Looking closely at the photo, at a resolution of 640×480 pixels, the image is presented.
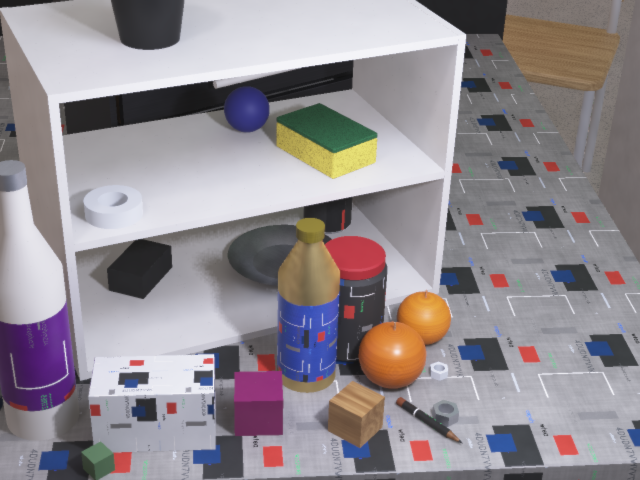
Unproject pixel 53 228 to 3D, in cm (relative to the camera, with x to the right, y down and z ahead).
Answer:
(-28.8, -1.2, 115.9)

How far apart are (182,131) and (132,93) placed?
0.164 metres

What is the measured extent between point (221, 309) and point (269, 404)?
225 millimetres

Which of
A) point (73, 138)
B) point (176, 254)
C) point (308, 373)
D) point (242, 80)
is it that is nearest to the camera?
point (308, 373)

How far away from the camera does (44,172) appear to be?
3.737ft

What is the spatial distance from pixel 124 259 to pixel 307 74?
1.508 feet

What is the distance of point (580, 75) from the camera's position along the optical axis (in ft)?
9.418

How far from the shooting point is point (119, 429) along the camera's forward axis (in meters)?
1.090

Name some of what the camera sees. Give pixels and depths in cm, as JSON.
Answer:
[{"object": "sponge", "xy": [326, 140], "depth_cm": 124.2}]

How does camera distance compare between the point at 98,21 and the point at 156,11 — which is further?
the point at 98,21

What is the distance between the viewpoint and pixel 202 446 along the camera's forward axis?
111.1 cm

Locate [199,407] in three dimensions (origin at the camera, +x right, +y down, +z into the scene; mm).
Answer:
(-121, 169, 1083)

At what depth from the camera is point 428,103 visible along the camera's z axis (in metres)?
1.276

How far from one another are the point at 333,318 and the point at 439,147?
0.258 m

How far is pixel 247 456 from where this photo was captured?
1.108 metres

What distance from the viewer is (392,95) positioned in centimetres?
135.8

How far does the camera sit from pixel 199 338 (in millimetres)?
1259

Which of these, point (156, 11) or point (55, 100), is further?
point (156, 11)
